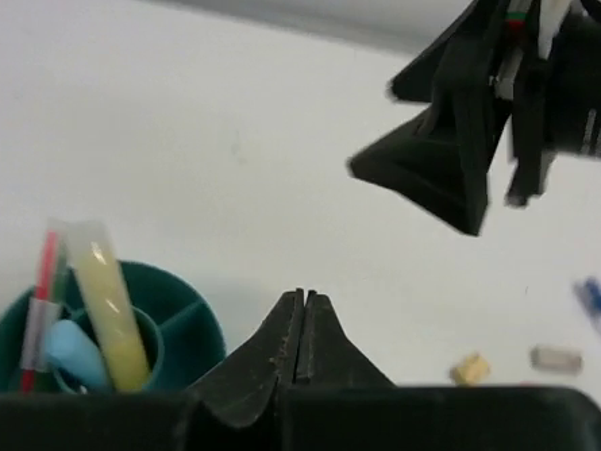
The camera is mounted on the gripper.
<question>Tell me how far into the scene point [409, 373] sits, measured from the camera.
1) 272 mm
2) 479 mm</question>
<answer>2)</answer>
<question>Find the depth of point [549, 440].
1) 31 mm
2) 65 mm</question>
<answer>1)</answer>
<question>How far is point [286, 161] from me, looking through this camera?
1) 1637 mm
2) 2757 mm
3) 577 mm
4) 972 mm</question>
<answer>3)</answer>
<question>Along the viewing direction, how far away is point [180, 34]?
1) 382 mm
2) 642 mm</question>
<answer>2)</answer>
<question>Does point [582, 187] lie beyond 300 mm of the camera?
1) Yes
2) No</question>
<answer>1)</answer>
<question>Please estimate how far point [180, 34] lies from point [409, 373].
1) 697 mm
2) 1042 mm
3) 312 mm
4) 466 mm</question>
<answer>4)</answer>
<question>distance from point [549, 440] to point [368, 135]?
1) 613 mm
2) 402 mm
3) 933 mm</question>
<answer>1)</answer>
